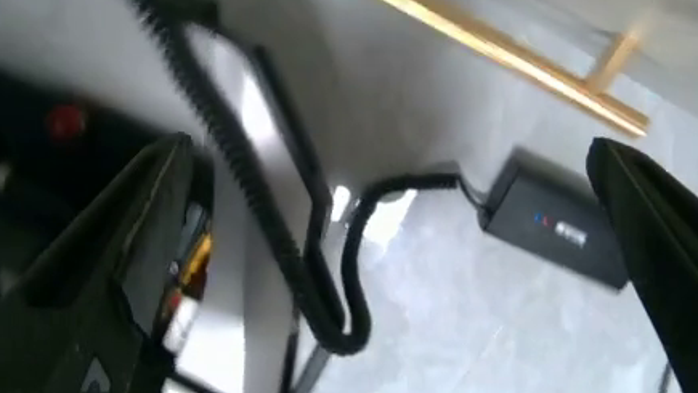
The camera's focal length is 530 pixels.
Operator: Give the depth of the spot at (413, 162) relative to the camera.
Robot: 70 cm
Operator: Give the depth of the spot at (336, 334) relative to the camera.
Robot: 60 cm
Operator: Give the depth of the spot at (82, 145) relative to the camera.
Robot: 53 cm
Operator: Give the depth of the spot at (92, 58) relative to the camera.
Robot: 49 cm
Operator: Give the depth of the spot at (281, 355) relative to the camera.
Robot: 62 cm
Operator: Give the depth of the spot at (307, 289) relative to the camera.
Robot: 57 cm
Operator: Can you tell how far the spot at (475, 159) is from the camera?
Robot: 69 cm
